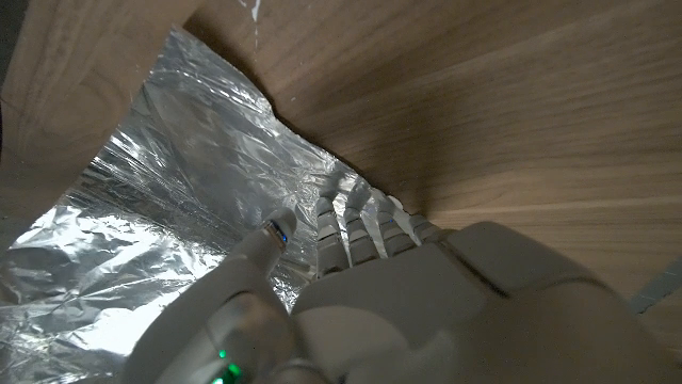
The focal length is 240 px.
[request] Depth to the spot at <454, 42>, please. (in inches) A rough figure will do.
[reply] 3
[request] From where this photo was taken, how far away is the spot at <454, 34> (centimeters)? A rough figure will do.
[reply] 8
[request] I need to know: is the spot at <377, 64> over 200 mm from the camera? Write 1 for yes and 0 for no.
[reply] 0
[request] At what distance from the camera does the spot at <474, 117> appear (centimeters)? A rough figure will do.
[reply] 10
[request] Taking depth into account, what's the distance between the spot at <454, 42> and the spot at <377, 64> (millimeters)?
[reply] 28
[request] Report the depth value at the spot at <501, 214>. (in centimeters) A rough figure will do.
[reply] 14
